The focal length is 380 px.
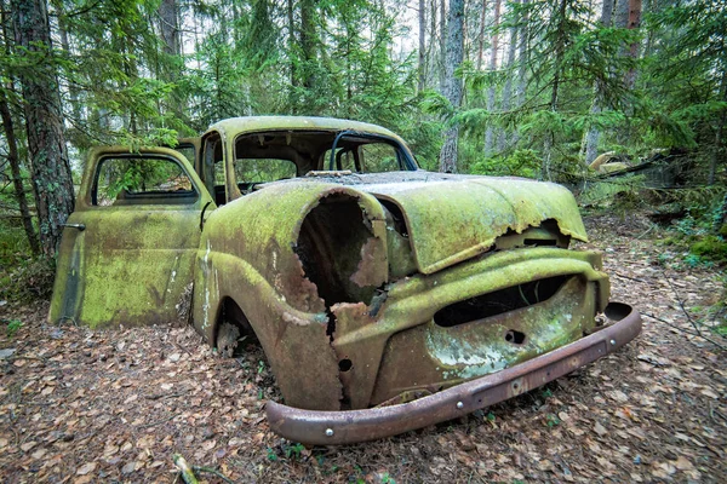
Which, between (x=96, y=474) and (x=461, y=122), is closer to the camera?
(x=96, y=474)

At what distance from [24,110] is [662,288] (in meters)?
6.33

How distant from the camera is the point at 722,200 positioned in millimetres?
5012

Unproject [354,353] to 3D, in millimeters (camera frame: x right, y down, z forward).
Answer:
(-36, 444, 1486)

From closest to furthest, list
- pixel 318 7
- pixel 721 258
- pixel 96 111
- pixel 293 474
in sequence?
1. pixel 293 474
2. pixel 721 258
3. pixel 96 111
4. pixel 318 7

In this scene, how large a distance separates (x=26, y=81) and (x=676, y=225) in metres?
8.24

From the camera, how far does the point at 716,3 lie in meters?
5.98

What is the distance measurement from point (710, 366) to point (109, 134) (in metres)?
5.22

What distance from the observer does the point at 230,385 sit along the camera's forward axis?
229 centimetres

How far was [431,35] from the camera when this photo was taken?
15.3m

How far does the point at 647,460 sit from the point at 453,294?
3.66 ft

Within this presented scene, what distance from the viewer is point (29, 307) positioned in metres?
3.54

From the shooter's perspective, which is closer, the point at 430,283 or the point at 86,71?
the point at 430,283

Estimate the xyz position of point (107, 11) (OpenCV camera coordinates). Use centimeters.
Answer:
(-244, -220, 358)

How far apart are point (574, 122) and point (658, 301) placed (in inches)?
103

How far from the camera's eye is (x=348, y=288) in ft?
5.79

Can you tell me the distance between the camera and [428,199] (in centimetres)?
184

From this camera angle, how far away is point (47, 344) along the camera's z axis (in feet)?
9.45

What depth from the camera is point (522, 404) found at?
199 cm

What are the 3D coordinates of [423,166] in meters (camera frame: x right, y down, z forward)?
(1.46, -1.84, 9.10)

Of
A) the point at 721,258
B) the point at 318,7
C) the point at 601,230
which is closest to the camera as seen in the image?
the point at 721,258

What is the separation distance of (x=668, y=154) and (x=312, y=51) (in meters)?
7.40

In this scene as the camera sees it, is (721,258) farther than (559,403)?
Yes
